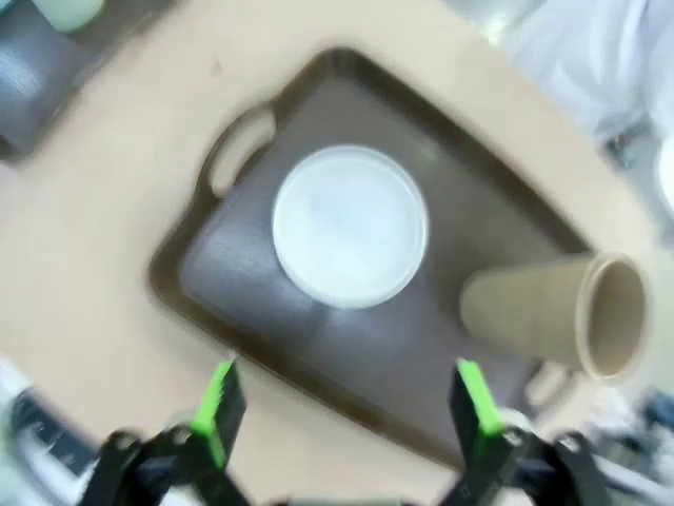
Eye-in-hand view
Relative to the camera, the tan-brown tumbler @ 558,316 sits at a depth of twenty-one centimetres.
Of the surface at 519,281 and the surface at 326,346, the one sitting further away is the surface at 326,346.
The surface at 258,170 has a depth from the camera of thirty-one centimetres.
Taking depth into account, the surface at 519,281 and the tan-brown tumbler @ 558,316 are six centimetres apart.
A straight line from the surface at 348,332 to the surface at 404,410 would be nine centimetres long.
